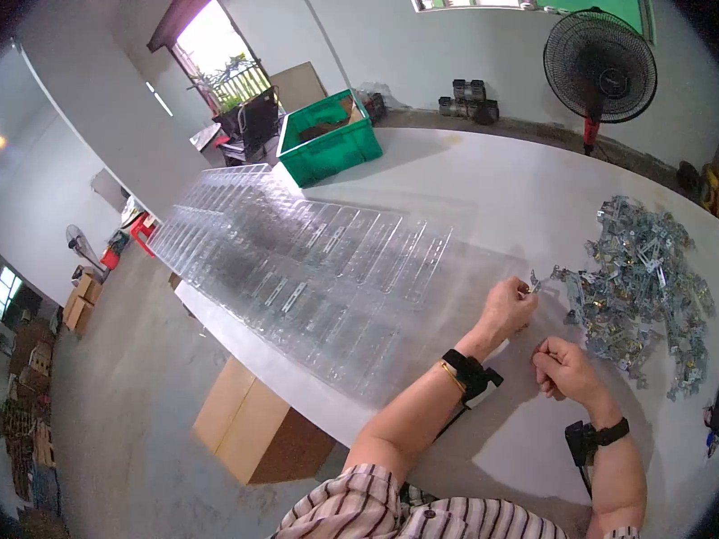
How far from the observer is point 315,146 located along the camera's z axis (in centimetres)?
76.6

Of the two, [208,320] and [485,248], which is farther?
[208,320]

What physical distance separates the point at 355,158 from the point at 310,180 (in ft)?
0.55

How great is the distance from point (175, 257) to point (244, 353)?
1.017 ft

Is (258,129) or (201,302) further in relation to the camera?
(258,129)

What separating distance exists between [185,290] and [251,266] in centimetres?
44.5

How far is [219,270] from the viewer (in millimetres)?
604

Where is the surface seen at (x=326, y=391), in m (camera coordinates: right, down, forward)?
(-0.064, 0.236, 0.500)

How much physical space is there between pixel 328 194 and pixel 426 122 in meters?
2.18

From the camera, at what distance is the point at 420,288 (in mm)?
479

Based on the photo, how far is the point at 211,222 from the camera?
0.62 m

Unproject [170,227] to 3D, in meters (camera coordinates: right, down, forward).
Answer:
(-0.600, -0.138, 0.725)

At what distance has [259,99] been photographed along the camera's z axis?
6.444 feet

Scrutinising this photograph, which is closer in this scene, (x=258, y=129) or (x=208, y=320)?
(x=208, y=320)

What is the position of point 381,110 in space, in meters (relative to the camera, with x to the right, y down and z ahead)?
(0.237, -1.666, 2.560)

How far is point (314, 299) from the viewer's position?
528 millimetres

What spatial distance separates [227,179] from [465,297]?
69.7 cm

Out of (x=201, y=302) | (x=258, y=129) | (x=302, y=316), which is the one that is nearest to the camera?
(x=302, y=316)

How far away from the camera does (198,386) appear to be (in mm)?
1245

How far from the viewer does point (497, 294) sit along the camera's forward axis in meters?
0.39

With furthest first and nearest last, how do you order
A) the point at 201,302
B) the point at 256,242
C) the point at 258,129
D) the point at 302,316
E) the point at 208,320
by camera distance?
the point at 258,129 → the point at 201,302 → the point at 208,320 → the point at 256,242 → the point at 302,316

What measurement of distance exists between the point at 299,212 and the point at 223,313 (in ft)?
1.19

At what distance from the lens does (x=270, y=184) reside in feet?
2.23
